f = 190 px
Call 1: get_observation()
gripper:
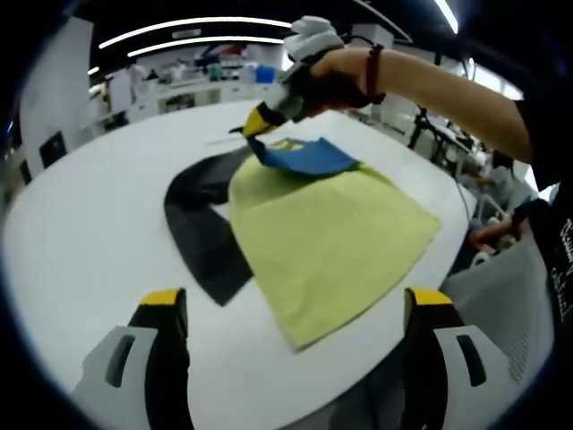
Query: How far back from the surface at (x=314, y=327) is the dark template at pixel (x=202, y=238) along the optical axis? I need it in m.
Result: 0.062 m
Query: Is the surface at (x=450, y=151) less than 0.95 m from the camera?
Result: No
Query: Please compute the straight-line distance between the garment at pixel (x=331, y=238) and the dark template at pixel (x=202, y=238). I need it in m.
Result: 0.177 m
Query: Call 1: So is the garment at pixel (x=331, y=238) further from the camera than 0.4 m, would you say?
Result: No
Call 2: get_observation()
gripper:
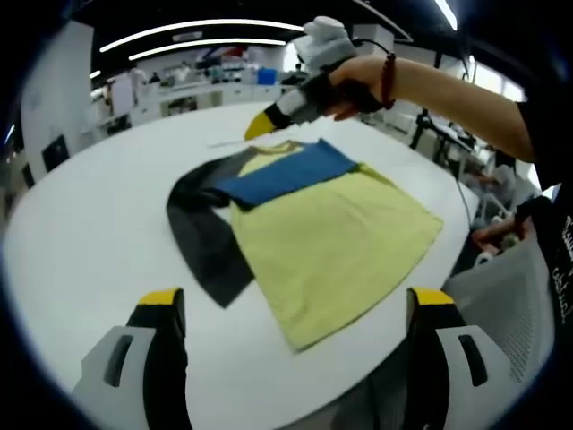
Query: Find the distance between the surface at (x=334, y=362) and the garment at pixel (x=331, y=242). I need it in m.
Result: 0.159 m
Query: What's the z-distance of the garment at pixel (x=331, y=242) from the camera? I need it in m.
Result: 0.258 m
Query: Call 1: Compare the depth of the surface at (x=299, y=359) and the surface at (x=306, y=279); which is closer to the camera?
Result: The surface at (x=299, y=359)
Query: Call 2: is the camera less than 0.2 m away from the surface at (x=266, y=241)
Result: No
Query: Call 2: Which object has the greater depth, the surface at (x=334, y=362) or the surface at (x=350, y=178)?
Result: The surface at (x=350, y=178)
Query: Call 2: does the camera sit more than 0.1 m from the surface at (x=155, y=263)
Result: Yes
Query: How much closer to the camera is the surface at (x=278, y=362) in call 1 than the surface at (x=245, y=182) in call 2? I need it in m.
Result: 0.195 m
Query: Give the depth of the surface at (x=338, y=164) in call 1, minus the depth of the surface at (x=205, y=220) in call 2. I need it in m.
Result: 0.163 m
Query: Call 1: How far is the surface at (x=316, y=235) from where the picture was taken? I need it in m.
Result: 0.261 m
